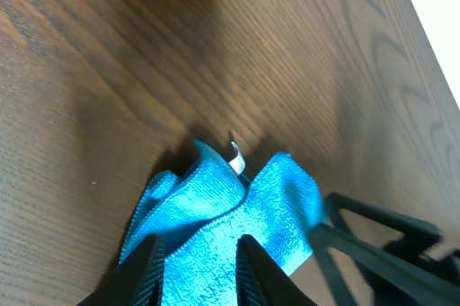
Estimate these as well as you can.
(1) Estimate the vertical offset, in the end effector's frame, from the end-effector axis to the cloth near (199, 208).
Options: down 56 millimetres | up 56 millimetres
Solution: down 56 millimetres
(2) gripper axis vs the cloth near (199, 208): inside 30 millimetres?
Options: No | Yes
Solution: No
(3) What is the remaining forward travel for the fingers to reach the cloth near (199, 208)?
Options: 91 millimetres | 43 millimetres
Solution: 91 millimetres
